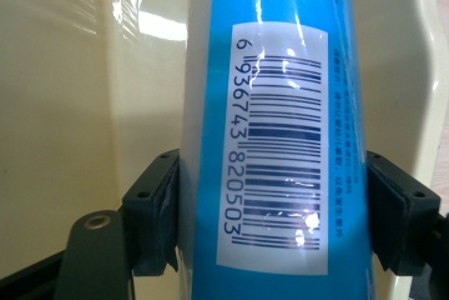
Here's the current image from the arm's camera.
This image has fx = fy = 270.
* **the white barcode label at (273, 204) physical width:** 3 centimeters.
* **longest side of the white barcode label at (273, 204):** 6 centimeters.
